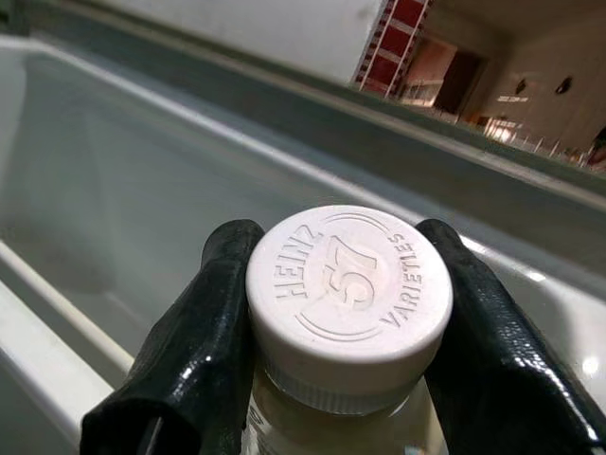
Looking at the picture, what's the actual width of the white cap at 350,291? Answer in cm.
~3.5 centimeters
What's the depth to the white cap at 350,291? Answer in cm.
~6.7 centimeters
